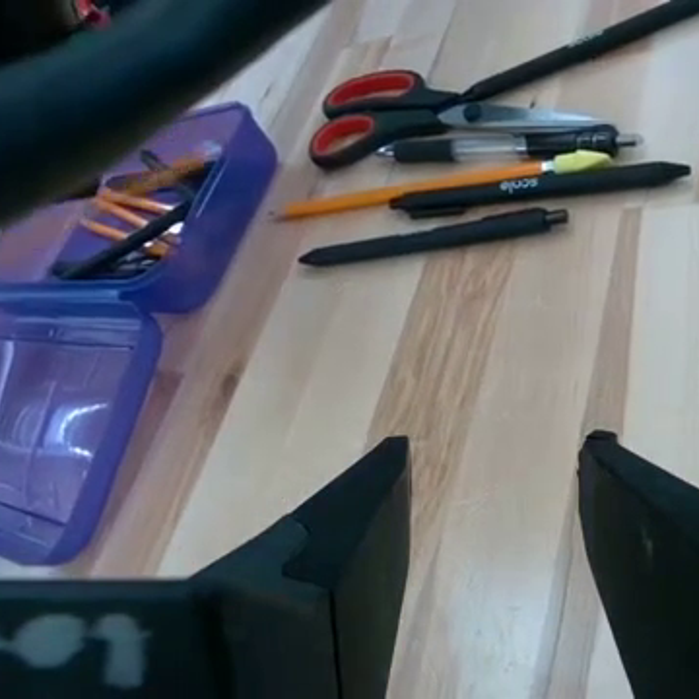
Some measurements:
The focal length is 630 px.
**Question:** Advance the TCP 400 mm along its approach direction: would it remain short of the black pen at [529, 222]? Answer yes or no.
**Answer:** No.

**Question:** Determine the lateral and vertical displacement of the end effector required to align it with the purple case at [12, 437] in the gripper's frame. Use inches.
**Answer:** 10.7 in to the left, 4.8 in down.

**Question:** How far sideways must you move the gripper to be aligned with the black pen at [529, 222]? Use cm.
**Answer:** 2.8 cm to the right.

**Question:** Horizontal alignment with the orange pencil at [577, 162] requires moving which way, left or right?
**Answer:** Right.

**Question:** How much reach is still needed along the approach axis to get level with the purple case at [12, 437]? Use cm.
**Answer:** 24.3 cm.

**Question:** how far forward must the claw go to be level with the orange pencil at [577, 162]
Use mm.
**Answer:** 198 mm.

